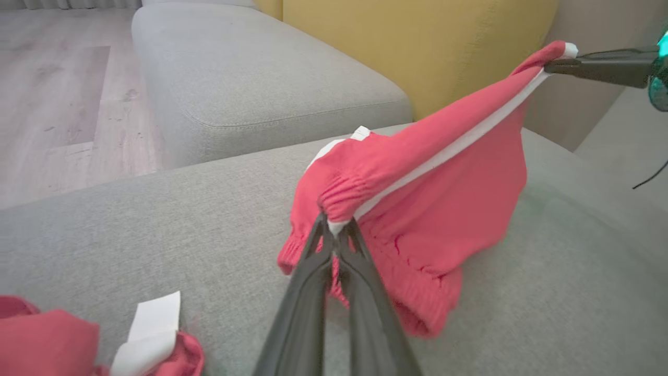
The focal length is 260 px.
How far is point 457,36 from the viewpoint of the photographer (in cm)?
57.9

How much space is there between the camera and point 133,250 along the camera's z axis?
7.48 inches

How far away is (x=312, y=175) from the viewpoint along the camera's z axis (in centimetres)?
22.0

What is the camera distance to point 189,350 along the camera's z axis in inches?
5.25

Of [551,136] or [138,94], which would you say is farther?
[138,94]

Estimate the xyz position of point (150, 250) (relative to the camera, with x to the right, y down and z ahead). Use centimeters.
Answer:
(-14.1, 3.9, 19.2)

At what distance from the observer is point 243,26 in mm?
800

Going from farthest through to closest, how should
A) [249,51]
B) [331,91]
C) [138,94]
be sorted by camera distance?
[138,94] > [249,51] > [331,91]

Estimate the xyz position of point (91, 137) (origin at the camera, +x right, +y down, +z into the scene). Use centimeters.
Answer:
(-86.1, -22.2, 86.5)

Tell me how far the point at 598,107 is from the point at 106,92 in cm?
185.5

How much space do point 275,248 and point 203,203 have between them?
8.8 cm

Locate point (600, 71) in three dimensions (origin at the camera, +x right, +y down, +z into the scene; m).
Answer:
(0.235, -0.114, 0.212)

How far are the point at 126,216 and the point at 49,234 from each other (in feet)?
0.19

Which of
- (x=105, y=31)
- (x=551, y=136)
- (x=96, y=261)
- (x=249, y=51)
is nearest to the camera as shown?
(x=96, y=261)

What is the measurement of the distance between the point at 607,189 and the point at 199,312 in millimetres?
567

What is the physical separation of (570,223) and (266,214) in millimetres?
343

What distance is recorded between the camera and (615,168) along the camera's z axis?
81.6cm

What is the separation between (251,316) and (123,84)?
59.68 inches

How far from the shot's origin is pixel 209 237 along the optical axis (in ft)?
0.68

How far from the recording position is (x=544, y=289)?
215mm

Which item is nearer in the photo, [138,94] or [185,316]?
[185,316]

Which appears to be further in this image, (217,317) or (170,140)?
(170,140)

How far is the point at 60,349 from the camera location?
3.84 inches
